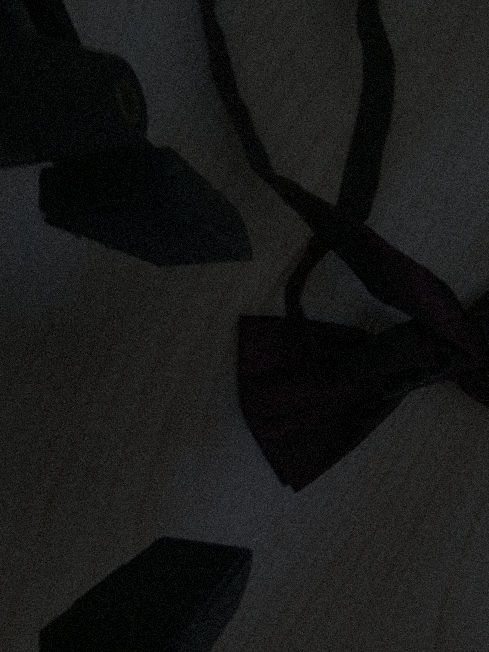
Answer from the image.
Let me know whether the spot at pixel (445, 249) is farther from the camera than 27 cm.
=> No
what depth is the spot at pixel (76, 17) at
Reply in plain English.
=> I'd say 15.7 cm.
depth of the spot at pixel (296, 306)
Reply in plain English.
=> The depth is 15.2 cm.
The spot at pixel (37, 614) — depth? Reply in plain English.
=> Close to 14.8 cm.
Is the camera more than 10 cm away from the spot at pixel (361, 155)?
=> Yes
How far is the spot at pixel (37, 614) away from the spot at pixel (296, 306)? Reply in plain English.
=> Looks like 14.3 cm.
